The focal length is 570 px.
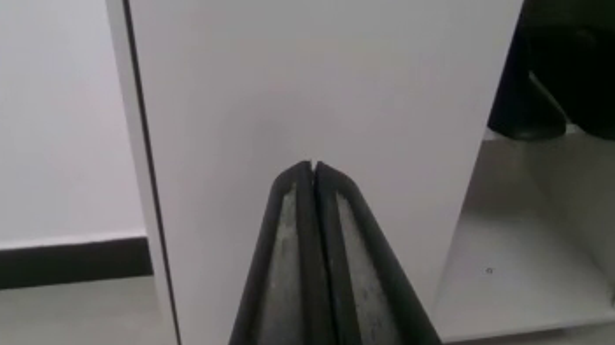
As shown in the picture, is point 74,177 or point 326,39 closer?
point 326,39

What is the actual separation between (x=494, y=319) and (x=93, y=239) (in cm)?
48.7

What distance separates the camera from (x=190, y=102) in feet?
1.104

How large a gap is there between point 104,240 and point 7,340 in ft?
0.552

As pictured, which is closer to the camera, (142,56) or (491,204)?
(142,56)

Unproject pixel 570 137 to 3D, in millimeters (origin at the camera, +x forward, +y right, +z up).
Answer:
(690, 301, 39)

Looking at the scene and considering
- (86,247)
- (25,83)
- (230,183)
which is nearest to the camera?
(230,183)

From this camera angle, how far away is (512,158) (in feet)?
2.581

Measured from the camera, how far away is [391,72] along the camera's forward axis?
0.363 metres

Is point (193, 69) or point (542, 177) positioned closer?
point (193, 69)

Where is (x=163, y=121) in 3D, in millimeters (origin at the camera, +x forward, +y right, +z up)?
(339, -85, 30)

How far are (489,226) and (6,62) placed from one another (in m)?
0.564

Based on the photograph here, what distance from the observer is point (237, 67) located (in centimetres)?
33.3

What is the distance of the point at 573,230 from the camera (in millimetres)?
698

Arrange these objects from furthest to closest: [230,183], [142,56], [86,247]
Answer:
[86,247] > [230,183] > [142,56]

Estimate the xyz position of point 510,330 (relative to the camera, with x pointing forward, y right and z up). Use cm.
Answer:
(59.9, 20.8, -16.3)

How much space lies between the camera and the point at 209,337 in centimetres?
47.2

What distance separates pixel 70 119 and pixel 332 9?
0.402 meters

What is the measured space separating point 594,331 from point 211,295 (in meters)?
0.478

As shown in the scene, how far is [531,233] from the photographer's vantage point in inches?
27.34

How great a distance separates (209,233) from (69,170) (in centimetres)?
33.4

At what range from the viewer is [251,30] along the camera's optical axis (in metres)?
0.322

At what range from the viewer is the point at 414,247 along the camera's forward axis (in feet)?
1.542
